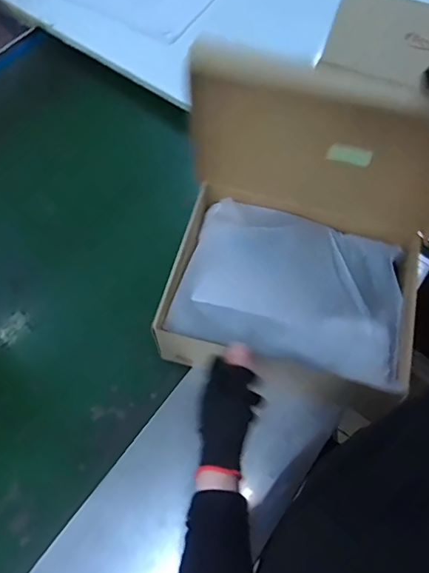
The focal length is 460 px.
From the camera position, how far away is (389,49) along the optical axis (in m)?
0.85

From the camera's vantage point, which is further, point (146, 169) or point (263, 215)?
point (146, 169)

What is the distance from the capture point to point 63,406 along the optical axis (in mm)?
708

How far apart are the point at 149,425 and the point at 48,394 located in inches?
6.55

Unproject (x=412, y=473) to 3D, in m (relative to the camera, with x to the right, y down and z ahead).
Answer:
(0.151, 0.142, 0.339)

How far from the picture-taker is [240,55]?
0.44 meters

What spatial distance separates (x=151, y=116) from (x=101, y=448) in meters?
0.67

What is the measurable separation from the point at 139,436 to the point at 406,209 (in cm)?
49.5

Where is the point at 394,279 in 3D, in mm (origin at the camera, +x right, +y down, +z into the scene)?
(267, -10, 665)

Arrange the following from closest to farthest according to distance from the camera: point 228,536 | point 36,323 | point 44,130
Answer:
point 228,536 < point 36,323 < point 44,130

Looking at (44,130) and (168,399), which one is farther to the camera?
(44,130)

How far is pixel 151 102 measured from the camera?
0.97 metres

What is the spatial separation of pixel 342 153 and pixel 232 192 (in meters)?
0.19

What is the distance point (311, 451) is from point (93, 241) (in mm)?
615

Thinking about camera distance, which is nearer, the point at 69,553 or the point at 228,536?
the point at 228,536

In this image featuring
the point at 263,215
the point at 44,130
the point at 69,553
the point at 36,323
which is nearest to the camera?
the point at 69,553

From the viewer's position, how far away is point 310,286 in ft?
2.15

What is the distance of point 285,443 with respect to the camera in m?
0.66

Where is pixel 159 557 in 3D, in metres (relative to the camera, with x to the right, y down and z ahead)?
(-0.072, 0.355, 0.601)

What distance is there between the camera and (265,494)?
625 millimetres

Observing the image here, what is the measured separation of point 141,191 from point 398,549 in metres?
0.83

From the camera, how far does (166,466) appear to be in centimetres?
65.5

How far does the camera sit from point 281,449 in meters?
0.66
